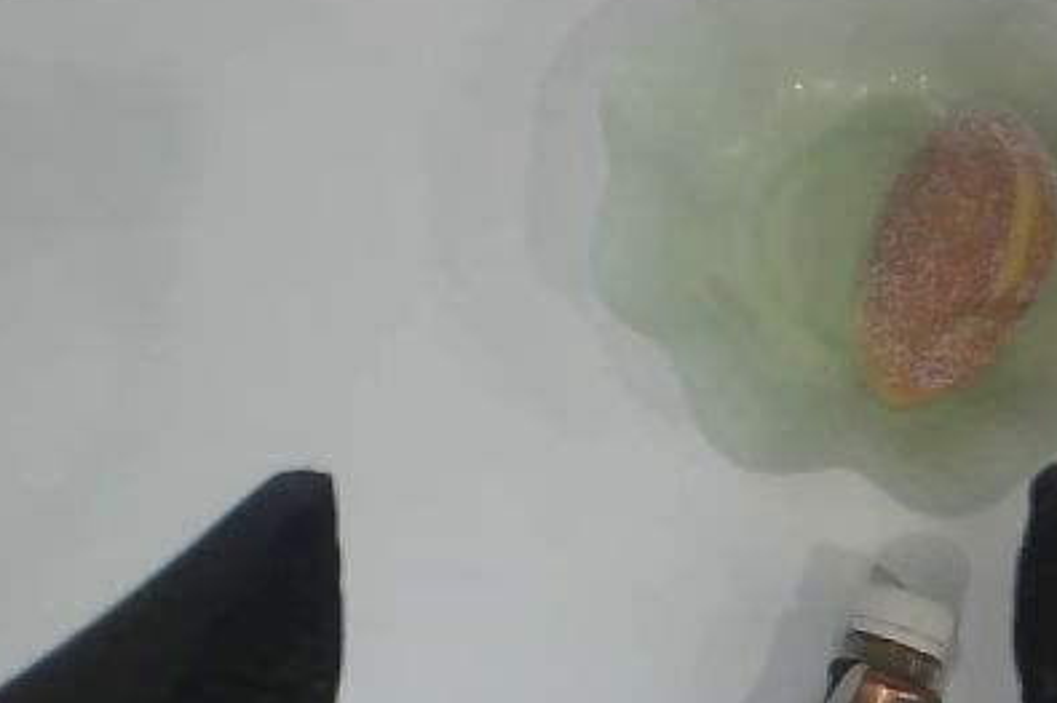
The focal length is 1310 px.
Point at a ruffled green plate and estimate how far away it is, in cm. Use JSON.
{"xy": [769, 113], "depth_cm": 51.9}
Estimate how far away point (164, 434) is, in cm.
49.1
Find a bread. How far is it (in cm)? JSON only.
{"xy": [964, 247], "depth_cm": 44.5}
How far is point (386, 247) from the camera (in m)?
0.514
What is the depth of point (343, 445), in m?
0.489
